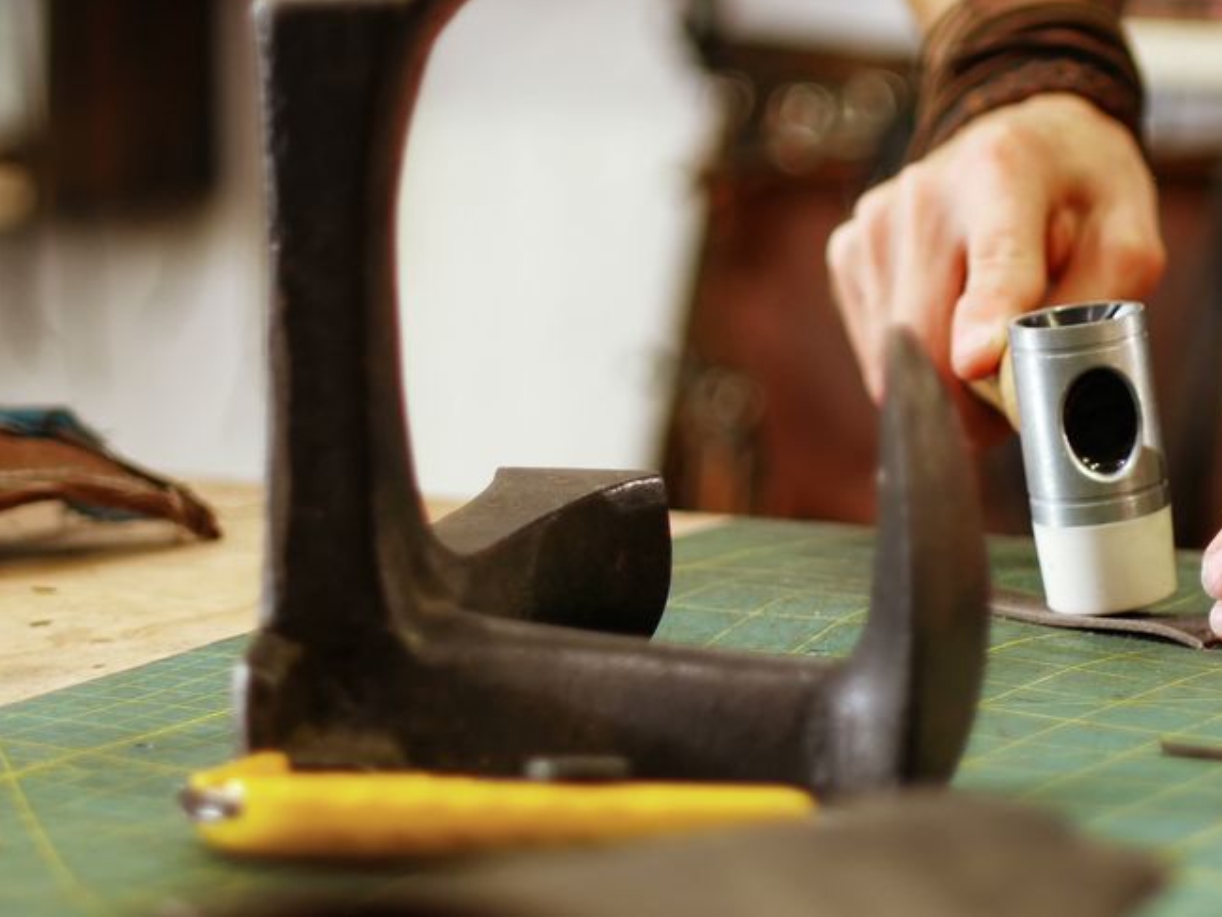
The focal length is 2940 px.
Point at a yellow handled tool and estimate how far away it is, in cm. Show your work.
Location: (454, 808)
Opposite edges: (185, 808), (814, 808)
Apparent size = 814 − 185 = 629 px
Actual size ≈ 11.9 cm
Depth = focal length × actual size ÷ apparent size = 2940 × 11.9 ÷ 629 = 55.6 cm
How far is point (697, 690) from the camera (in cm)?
58.3
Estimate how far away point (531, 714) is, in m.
0.589
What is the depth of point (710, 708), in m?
0.582
